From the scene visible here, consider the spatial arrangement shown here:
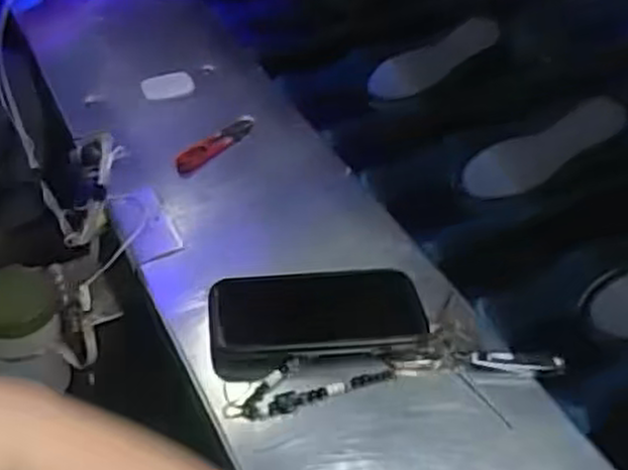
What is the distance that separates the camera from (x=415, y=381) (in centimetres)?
60.1

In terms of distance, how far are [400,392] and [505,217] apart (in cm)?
26.2

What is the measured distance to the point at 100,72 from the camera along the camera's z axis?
84.3cm

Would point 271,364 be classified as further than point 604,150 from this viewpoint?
No

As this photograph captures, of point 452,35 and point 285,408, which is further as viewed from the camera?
point 452,35

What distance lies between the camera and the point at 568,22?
3.608ft

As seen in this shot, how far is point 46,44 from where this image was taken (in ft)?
2.932

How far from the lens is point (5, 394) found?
1.072ft

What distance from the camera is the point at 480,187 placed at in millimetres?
814

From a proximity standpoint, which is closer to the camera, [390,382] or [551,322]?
[390,382]

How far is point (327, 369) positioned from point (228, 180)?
232 mm

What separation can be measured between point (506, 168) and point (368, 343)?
0.301 meters

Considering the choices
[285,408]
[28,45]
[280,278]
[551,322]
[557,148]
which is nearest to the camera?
[285,408]

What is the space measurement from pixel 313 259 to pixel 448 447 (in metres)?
0.186

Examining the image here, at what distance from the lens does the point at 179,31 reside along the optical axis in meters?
0.921

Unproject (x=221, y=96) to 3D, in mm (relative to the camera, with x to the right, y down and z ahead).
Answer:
(-103, -155, 822)

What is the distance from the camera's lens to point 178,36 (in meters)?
0.913

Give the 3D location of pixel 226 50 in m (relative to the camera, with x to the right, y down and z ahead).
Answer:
(-0.106, -0.224, 0.894)

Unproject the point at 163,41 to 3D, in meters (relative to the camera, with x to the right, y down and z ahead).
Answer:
(-0.186, -0.238, 0.898)

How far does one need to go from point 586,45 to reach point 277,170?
562 millimetres

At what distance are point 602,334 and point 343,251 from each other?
9.17 inches

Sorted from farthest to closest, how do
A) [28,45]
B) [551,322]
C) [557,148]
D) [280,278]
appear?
[28,45]
[557,148]
[551,322]
[280,278]

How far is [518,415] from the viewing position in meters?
0.592
